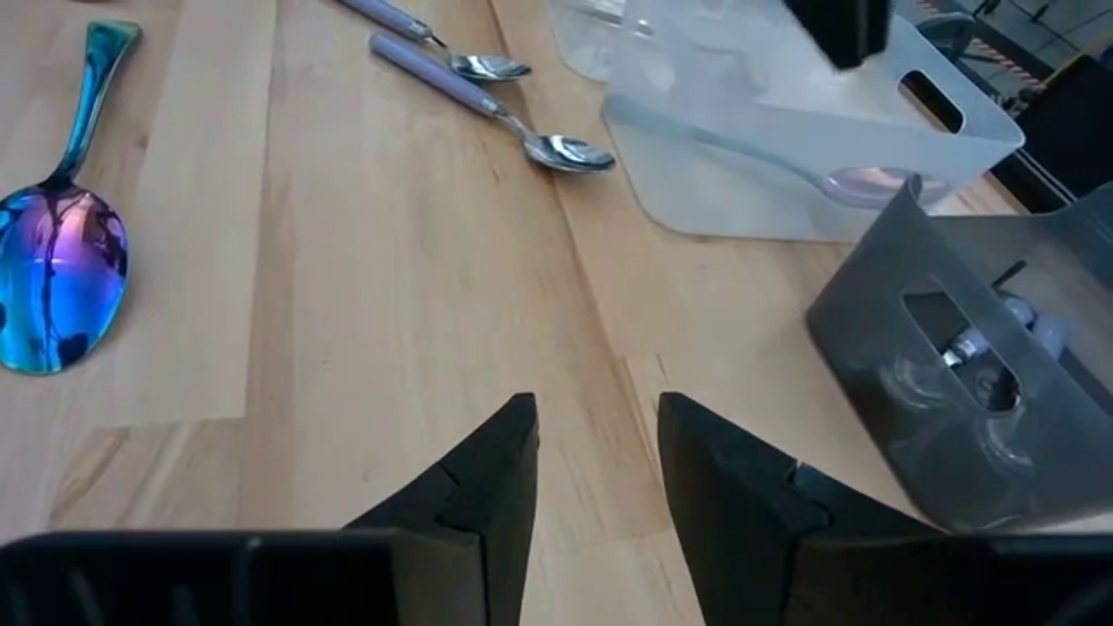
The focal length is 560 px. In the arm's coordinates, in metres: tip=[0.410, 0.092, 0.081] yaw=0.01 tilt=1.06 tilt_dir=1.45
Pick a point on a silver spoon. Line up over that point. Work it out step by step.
Silver spoon: at (484, 68)
Where the gripper would land: (514, 555)
Offset right in the picture ≈ -0.036 m
Offset up in the picture ≈ 0.259 m
Picture right, in the arm's axes = (cos(yaw), sin(yaw)) = (cos(0.01), sin(0.01)) = (1.000, 0.010)
Picture up, in the arm's axes = (-sin(yaw), cos(yaw)) = (-0.010, 1.000)
Move = offset right * picture right + offset up * picture up = -0.036 * (1.000, 0.010) + 0.259 * (-0.010, 1.000) = (-0.039, 0.259) m
New position = tip + move = (0.410, 0.092) + (-0.039, 0.259) = (0.371, 0.351) m
Length of the move = sqrt((-0.039)^2 + 0.259^2) = 0.262 m
Already lined up (within 0.02 m)? 0.262 >= 0.02, so no
